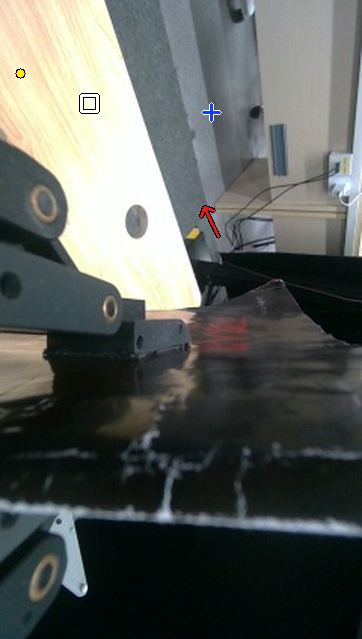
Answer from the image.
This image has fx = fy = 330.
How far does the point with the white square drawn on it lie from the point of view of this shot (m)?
About 0.381m.
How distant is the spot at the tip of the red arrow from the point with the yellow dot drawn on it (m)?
Straight line: 1.505m.
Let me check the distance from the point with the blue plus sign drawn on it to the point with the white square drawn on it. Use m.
Just about 1.495m.
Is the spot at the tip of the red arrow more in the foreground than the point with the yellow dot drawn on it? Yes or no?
no
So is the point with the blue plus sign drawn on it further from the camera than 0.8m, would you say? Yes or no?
yes
